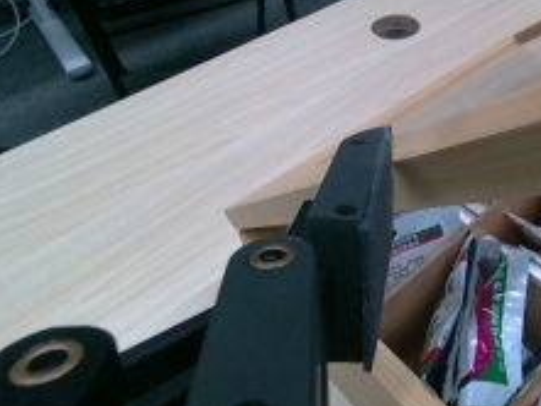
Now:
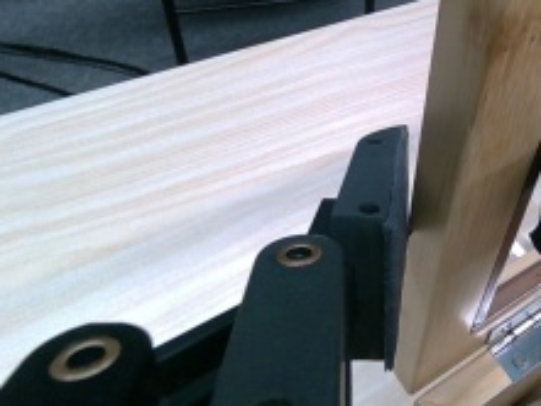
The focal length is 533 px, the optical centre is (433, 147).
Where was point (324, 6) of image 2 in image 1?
hidden
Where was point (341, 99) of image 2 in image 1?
[228, 105]
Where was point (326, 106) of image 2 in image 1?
[217, 112]
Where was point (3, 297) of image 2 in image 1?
out of view
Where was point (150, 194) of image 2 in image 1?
[90, 193]
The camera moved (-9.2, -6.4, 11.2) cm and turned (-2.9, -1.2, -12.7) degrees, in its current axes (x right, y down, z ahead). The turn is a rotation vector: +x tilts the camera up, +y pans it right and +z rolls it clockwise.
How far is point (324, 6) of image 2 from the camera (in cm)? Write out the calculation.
Same point in image 1: hidden, so can't triangulate
Depth ≈ 147.6 cm
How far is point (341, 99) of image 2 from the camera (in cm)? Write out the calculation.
Same point in image 1: (228, 105)
Lens distortion: small
Without the rotation = (228, 105) rotated by (2.9, 1.2, 12.7) degrees = (256, 35)
Parallax in x = 256 - 341 = -85 px
Pixels from centre = 256 - 433 = -177 px
Depth = (focal length · move right - pixels from centre · move ahead) / parallax = (533 · (-9.2) - (-177) · 11.2) / (-85) = (-4903.6 - (-1982.4)) / (-85) = -2921.2 / (-85) = 34.4 cm
